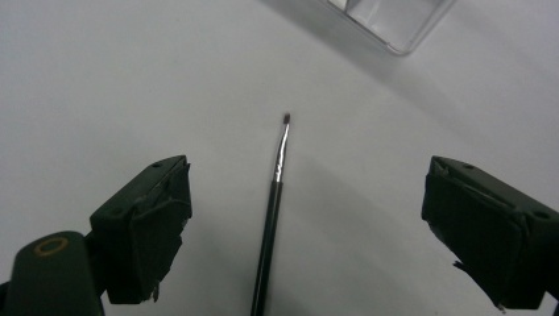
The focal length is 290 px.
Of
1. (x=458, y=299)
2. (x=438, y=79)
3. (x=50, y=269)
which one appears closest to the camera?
(x=50, y=269)

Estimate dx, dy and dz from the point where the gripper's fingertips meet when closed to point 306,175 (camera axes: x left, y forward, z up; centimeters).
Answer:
(-0.5, 3.5, -0.3)

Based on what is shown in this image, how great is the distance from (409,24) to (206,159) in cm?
13.6

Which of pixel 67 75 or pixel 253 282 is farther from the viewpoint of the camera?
pixel 67 75

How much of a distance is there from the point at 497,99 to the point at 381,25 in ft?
0.25

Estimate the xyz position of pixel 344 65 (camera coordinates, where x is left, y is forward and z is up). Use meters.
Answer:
(-0.037, 0.159, 0.052)

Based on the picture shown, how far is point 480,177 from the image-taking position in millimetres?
77

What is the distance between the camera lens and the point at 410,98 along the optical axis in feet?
0.51

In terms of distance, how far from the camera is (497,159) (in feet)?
0.49

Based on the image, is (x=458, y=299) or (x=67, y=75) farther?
(x=67, y=75)

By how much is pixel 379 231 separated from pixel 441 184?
0.210 feet

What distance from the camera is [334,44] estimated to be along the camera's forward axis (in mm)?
162

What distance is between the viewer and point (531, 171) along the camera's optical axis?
0.15 metres

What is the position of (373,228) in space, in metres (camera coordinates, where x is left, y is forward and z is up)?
(-0.047, 0.142, -0.035)

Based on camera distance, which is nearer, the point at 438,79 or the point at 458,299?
the point at 458,299

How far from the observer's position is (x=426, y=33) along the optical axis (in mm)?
162

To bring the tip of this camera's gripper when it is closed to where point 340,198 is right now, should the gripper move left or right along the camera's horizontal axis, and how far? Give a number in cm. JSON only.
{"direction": "right", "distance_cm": 2.2}

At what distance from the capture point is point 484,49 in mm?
161

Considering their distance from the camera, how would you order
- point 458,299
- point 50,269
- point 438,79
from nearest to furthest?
point 50,269 → point 458,299 → point 438,79

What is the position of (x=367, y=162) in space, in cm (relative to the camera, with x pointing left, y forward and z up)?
(-4.6, 14.8, -0.3)

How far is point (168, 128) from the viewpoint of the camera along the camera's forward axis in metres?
0.15

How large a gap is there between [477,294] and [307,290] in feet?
0.27

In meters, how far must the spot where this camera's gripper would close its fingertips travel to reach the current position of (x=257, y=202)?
0.04

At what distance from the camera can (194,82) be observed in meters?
0.16

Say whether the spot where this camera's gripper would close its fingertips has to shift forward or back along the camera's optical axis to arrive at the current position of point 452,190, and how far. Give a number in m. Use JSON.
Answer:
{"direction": "back", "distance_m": 0.033}

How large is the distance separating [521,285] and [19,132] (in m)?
0.22

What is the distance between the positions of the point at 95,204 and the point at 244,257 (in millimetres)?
81
